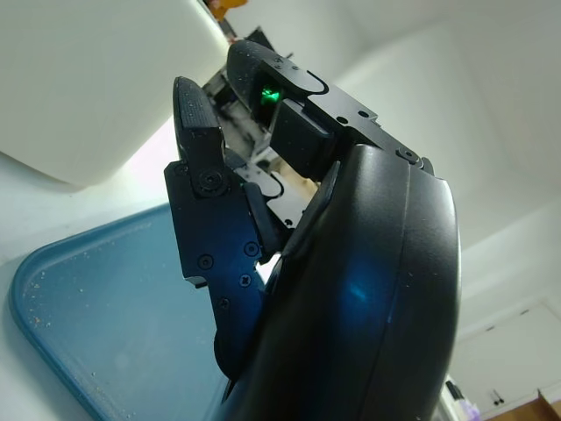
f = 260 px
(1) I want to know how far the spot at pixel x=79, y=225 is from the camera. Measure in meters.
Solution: Maybe 0.174 meters.
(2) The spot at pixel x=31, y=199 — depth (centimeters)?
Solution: The depth is 15.8 centimeters.
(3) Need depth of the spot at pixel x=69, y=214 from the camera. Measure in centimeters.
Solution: The spot at pixel x=69, y=214 sits about 17.2 centimeters away.
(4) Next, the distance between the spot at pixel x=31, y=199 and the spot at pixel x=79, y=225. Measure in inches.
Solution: They're about 1.2 inches apart.
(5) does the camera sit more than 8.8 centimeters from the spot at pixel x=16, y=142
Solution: Yes
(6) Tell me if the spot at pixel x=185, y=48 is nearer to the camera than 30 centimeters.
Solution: Yes
